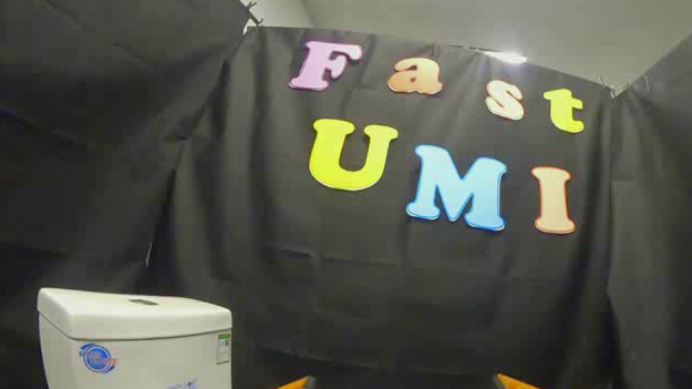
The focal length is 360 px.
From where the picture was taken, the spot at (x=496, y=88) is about 133.1 centimetres away.
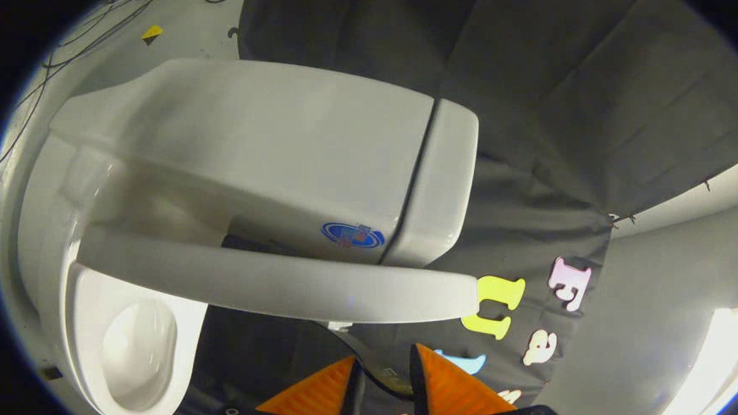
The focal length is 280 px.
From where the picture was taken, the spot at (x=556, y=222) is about 103.4 centimetres away.
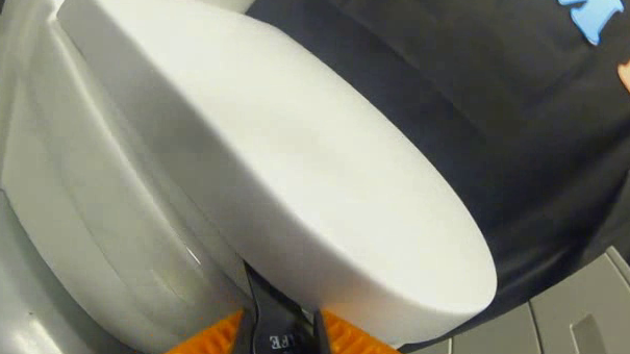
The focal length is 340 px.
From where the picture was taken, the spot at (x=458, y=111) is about 89.0 centimetres away.
